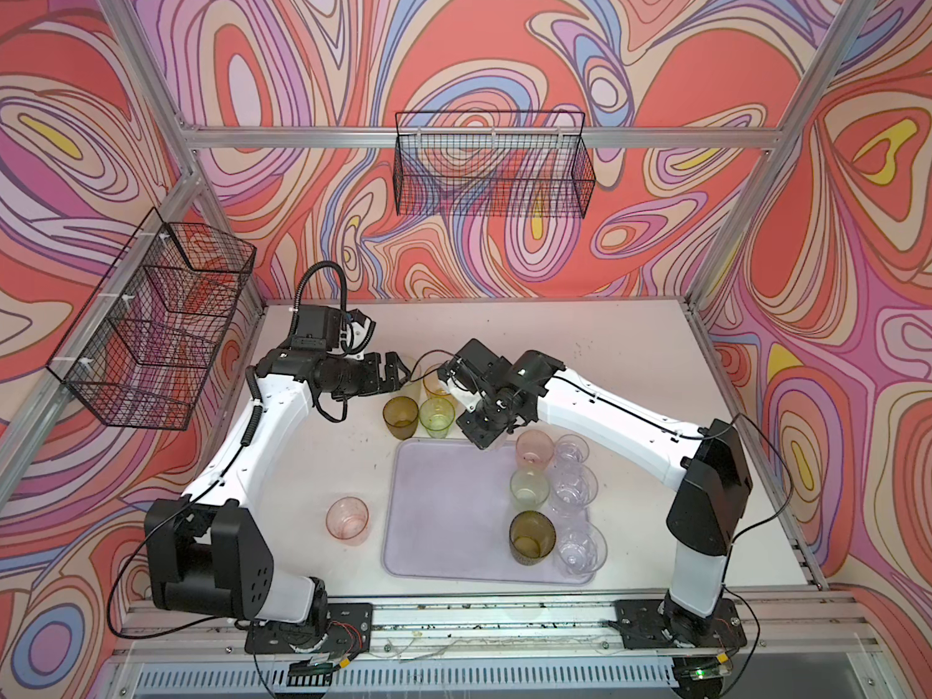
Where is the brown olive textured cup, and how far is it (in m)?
(531, 535), 0.834 m
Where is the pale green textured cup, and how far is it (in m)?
(529, 488), 0.895 m
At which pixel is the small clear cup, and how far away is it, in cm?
(574, 448), 90.8 cm
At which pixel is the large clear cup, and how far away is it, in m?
(582, 549), 0.823 m
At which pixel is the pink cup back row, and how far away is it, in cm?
(534, 448), 92.3 cm
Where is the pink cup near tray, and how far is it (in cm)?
(348, 518), 86.2 cm
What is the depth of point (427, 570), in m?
0.807
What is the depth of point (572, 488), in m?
0.899
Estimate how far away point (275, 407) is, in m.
0.526
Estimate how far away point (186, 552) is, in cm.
45.3
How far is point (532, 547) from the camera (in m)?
0.834
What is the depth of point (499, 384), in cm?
59.4
